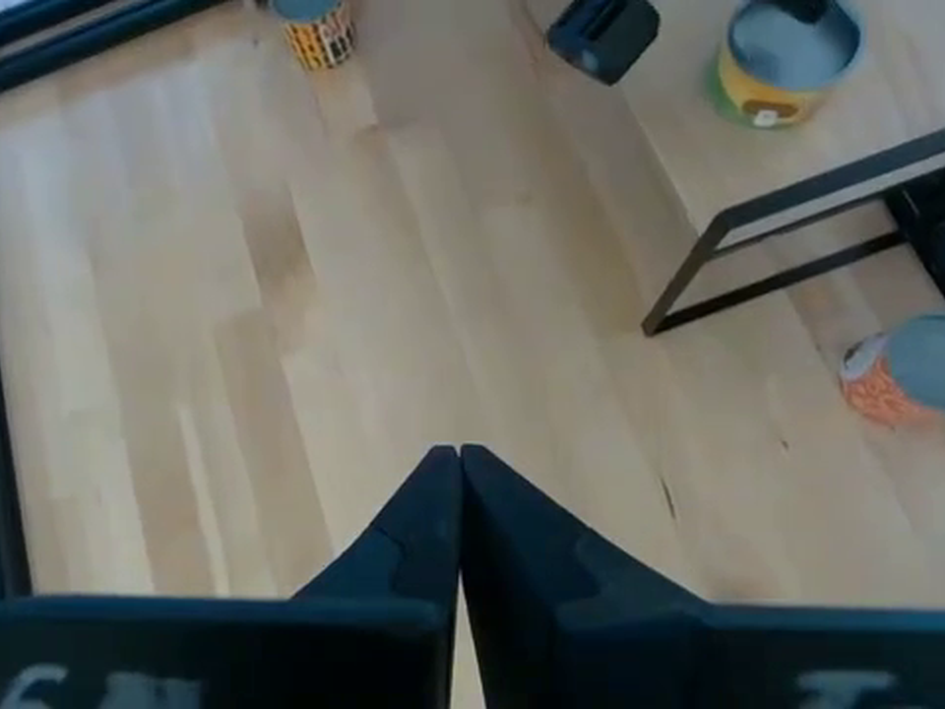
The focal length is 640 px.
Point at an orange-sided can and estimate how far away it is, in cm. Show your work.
Pixel: (319, 28)
Opposite edges: (288, 35), (355, 35)
Apparent size = 355 - 288 = 67 px
Actual size ≈ 5.9 cm
Distance from the camera = focal length * actual size / apparent size = 640 * 5.9 / 67 = 56.4 cm
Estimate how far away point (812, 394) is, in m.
0.445
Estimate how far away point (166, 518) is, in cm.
49.6
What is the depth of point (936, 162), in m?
0.303
